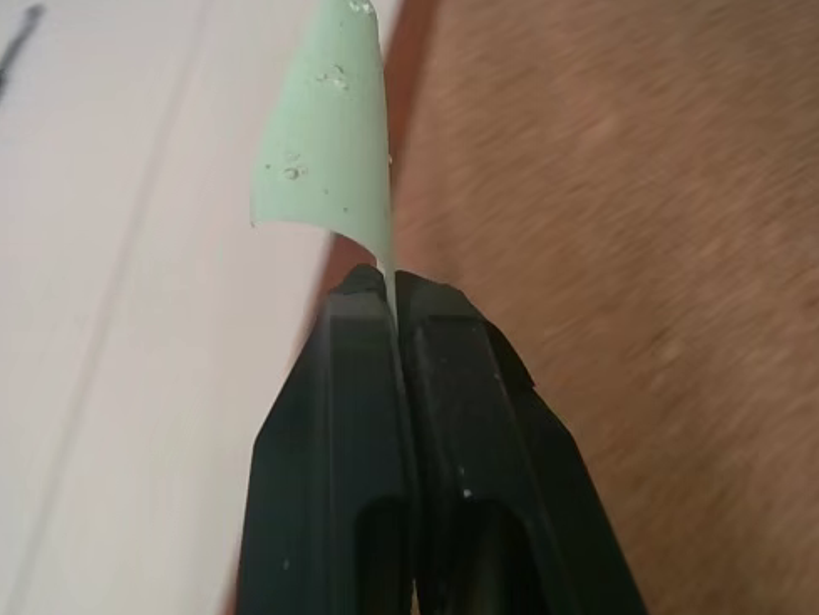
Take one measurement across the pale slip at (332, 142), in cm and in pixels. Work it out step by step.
Physical size ≈ 2.2 cm
Edge pixels: (261, 145), (388, 140)
Apparent size = √((388 − 261)² + (145 − 140)²) = 127 px
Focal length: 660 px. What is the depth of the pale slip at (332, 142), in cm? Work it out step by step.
Distance = focal length × physical size ÷ apparent size = 660 × 2.2 ÷ 127 = 11.4 cm
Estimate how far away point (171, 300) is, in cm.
24.0
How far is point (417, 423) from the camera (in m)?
0.066
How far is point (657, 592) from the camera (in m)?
0.117
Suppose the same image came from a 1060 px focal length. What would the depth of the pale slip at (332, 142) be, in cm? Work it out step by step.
Distance = focal length × physical size ÷ apparent size = 1060 × 2.2 ÷ 127 = 18.4 cm
